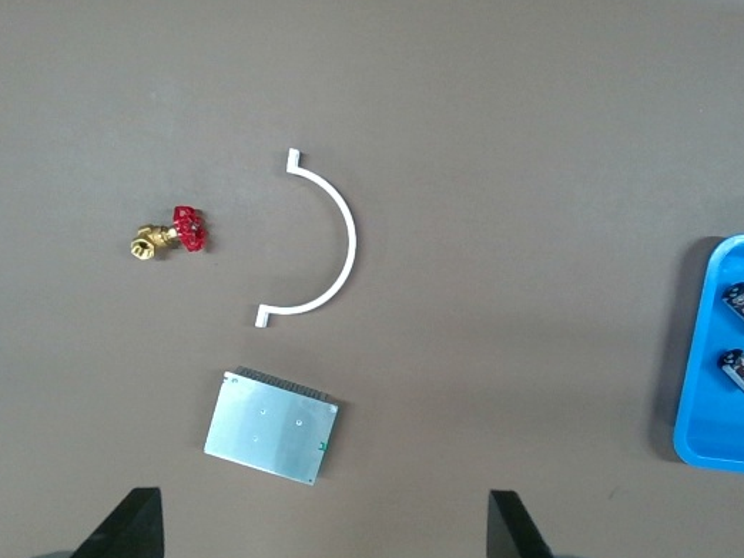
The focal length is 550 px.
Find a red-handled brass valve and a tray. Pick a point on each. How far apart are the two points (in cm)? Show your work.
Red-handled brass valve: at (188, 231), depth ≈ 58.0 cm
Tray: at (733, 430), depth ≈ 64.2 cm
Difference in the image plane ≈ 65.7 cm
Depth difference = 64.2 − 58.0 = 6.2 cm
Straight-line distance = √(difference in the image plane² + depth difference²) = √(65.7² + 6.2²) = 66.0 cm
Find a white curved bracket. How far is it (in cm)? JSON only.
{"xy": [264, 312], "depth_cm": 61.4}
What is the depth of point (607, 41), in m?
0.590
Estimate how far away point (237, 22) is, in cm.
59.4
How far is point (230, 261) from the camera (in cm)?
62.8
